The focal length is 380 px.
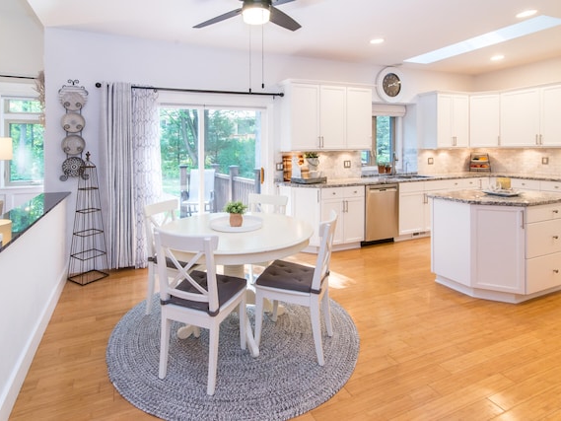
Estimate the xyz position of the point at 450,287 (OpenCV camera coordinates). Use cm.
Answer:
(166, 75, 377)

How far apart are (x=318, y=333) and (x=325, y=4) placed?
2.92 m

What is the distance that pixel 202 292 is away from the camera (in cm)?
216

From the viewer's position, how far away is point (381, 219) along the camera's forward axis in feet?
18.0

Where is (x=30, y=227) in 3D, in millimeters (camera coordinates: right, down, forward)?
(-1570, 105, 2386)

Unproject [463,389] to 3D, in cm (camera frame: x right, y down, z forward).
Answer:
(102, 100, 214)

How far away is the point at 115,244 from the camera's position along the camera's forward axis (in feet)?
14.2

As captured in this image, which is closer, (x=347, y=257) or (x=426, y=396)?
(x=426, y=396)

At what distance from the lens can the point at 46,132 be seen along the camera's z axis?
13.5ft

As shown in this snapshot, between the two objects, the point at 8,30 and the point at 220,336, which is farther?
the point at 8,30

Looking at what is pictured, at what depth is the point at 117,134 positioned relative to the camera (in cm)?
422

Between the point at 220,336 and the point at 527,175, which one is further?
the point at 527,175

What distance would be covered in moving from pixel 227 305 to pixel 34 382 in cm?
122

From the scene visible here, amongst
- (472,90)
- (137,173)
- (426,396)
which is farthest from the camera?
(472,90)

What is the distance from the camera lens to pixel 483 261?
135 inches

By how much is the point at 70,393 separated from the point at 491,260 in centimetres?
333

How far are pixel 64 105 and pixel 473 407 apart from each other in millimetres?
4505

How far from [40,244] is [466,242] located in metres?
3.57

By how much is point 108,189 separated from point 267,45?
2.62 metres

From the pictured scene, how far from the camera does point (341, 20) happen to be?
13.0 ft

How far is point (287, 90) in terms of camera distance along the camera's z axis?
5138 mm

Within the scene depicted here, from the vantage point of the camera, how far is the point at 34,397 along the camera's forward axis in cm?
209

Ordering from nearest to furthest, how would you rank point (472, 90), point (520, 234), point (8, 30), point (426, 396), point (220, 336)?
point (426, 396), point (220, 336), point (520, 234), point (8, 30), point (472, 90)
